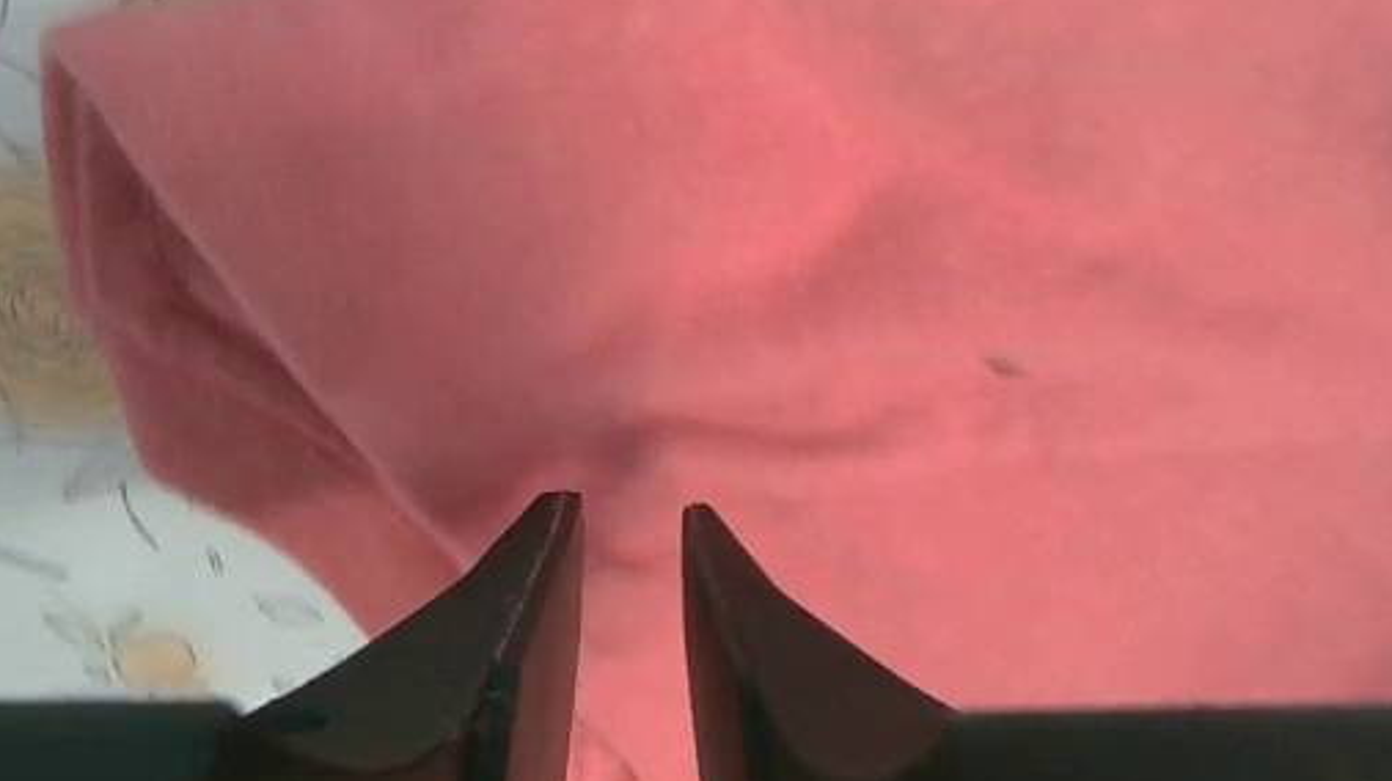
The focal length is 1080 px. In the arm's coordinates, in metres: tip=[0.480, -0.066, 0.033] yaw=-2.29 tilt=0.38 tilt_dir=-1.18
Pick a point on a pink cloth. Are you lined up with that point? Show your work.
Pink cloth: at (1068, 281)
Where the gripper would land: (611, 474)
Error right in the picture ≈ 0.066 m
Error up in the picture ≈ 0.026 m
Picture right, in the arm's axes = (cos(yaw), sin(yaw)) = (cos(-2.29), sin(-2.29)) = (-0.659, -0.752)
Picture up, in the arm's axes = (-sin(yaw), cos(yaw)) = (0.752, -0.659)
Move = error right · picture right + error up · picture up = 0.066 · (-0.659, -0.752) + 0.026 · (0.752, -0.659) = (-0.024, -0.067) m
New position = tip + move = (0.480, -0.066) + (-0.024, -0.067) = (0.456, -0.133) m
Length of the move = √((-0.024)² + (-0.067)²) = 0.071 m
Lined up (within 0.02 m)? 0.071 ≥ 0.02, so no
